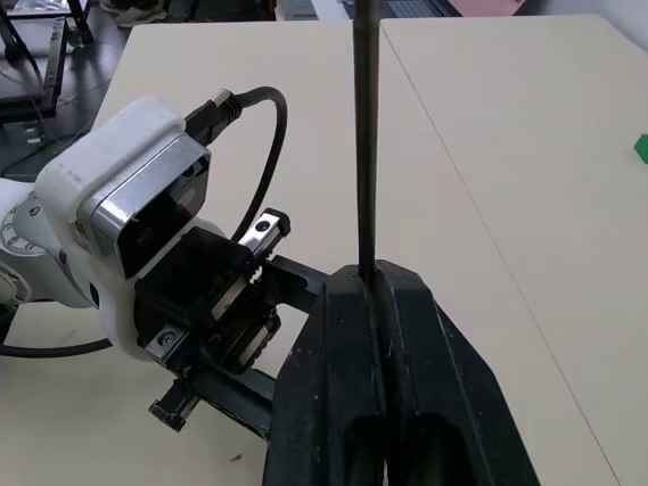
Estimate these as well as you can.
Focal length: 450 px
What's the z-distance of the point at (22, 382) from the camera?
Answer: Approximately 29.1 centimeters.
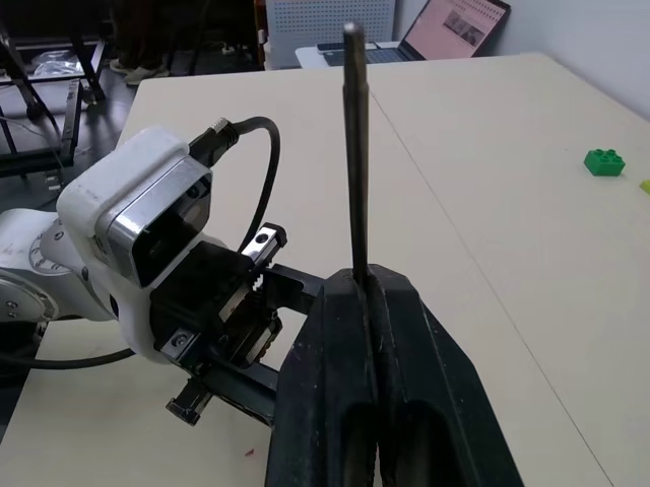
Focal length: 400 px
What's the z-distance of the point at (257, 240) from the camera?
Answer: Approximately 20.2 centimeters.
